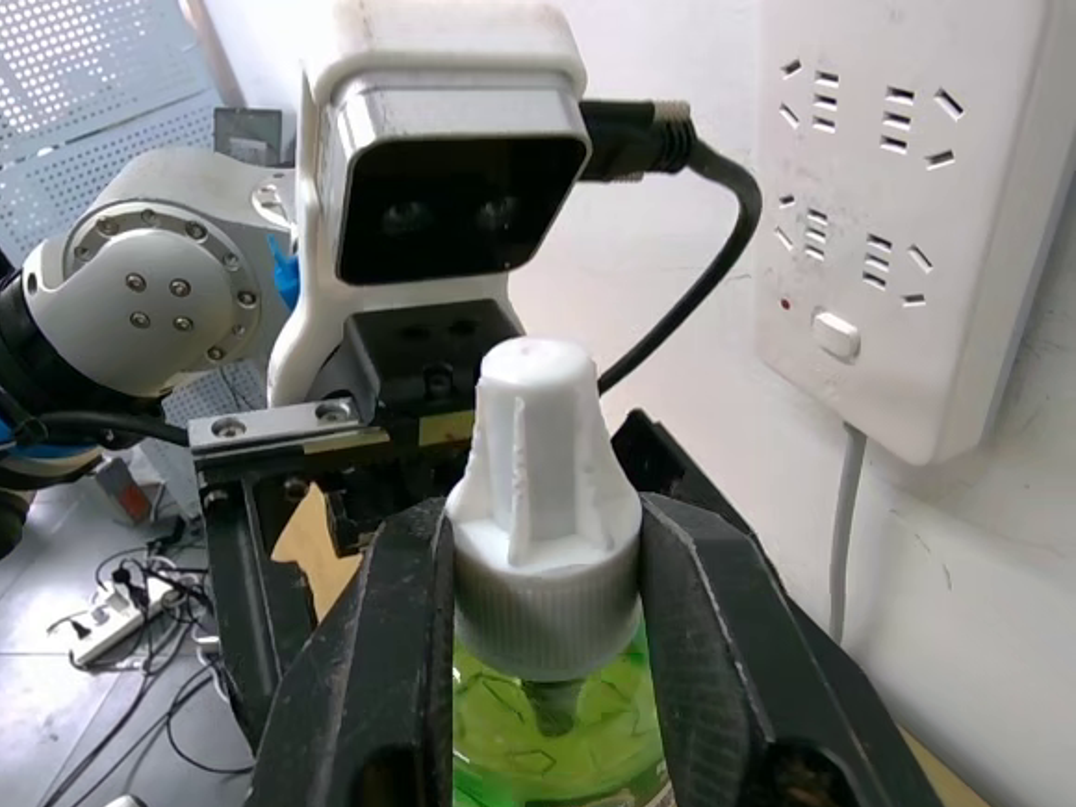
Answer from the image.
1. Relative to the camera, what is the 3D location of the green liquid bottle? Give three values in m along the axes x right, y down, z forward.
(0.012, 0.052, 0.108)
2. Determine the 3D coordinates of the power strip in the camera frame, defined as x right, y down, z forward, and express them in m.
(-0.729, 0.351, 1.426)
